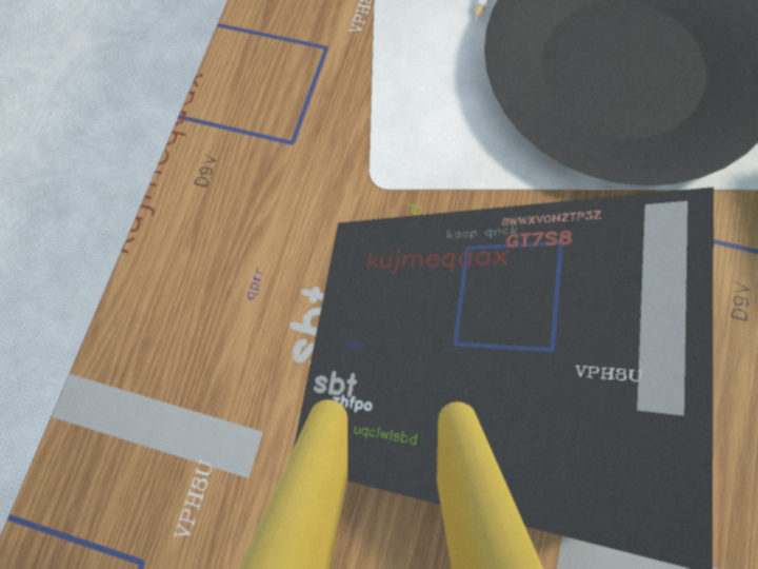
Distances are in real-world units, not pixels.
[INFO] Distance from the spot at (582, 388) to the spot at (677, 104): 9.0 inches
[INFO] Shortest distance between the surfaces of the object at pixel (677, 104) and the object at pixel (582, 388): 1.6 inches
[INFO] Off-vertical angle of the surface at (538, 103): 68°
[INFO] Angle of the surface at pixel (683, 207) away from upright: 59°
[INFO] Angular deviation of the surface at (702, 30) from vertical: 67°
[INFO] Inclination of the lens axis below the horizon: 75°
